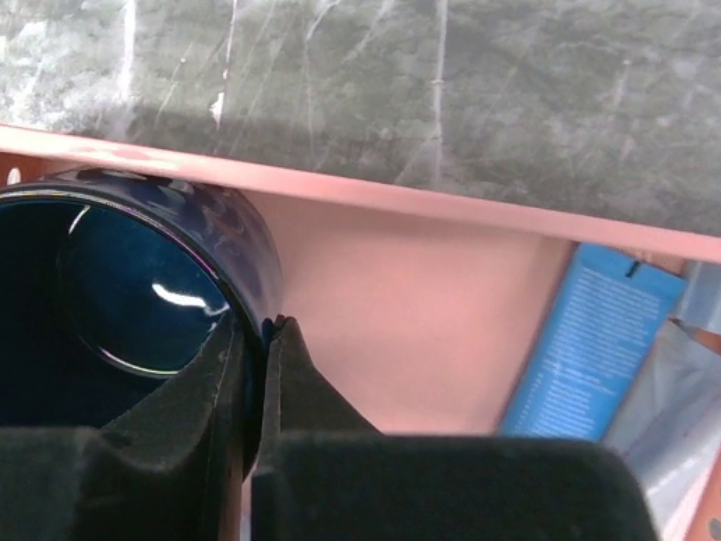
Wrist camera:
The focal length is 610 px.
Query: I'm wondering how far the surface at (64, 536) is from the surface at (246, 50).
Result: roughly 0.20 m
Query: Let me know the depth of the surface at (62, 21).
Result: roughly 0.19 m
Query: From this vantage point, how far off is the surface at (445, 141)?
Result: roughly 0.22 m
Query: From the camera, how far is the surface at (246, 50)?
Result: roughly 0.20 m
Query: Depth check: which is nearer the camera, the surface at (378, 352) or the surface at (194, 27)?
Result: the surface at (194, 27)
